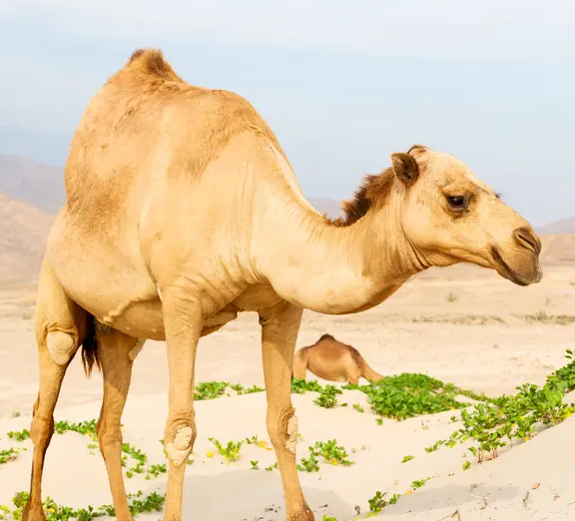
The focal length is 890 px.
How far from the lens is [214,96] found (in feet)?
18.7

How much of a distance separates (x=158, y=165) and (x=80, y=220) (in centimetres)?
93

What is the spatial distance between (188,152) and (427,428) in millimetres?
4624

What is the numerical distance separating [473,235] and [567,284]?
28509 millimetres

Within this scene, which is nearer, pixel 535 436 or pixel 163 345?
pixel 535 436

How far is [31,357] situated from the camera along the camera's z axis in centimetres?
1686

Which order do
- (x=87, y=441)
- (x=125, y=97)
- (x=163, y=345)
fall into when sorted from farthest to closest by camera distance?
(x=163, y=345)
(x=87, y=441)
(x=125, y=97)

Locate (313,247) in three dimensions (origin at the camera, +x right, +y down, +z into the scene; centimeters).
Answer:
(15, -7, 493)

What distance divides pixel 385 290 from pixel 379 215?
40cm

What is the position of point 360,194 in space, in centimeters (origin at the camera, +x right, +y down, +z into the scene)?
(41, -37, 496)

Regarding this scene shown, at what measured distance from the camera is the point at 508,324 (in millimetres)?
22241

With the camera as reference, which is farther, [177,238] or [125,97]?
[125,97]

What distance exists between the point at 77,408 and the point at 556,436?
21.0 feet

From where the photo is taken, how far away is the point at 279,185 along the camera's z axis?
5.22 metres

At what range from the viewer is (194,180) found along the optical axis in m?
5.29

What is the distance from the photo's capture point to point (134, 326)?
593 cm

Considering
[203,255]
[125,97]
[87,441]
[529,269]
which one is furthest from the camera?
[87,441]

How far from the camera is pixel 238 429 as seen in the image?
368 inches

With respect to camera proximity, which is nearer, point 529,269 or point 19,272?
point 529,269

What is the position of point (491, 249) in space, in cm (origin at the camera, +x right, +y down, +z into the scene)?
(97, -5, 426)

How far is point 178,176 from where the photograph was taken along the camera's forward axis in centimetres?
533

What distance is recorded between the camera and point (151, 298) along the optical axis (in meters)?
5.61

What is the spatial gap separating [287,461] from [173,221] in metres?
1.75
